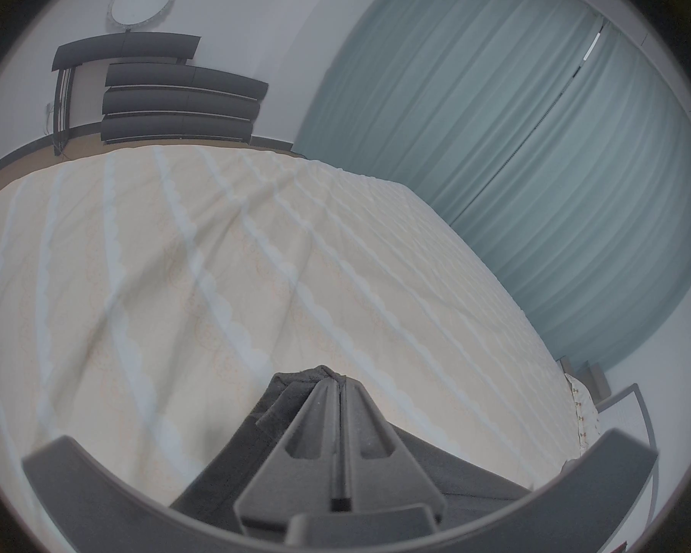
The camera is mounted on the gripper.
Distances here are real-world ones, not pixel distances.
<question>So how far is point <389, 155> from point <369, 275>?</question>
<answer>54.3 inches</answer>
<question>So how far is point <223, 312> from point <185, 243>?</question>
<answer>3.2 inches</answer>
<question>So how far is point <436, 121> from point <194, 247>?</question>
<answer>58.0 inches</answer>
<question>How far back from the lens is point <436, 121>?</question>
<answer>39.7 inches</answer>
